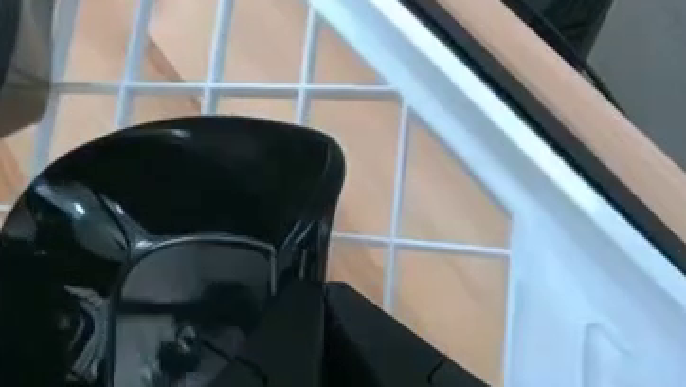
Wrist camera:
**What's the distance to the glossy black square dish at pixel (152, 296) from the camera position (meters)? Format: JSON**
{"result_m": 0.120}

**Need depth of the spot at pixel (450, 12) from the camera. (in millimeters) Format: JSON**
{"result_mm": 303}

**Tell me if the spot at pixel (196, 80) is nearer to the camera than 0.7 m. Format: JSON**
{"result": true}

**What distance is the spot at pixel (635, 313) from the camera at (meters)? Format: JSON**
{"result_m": 0.131}

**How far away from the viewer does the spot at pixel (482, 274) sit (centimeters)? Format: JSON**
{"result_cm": 28.6}

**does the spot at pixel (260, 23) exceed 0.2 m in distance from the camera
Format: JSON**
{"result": true}

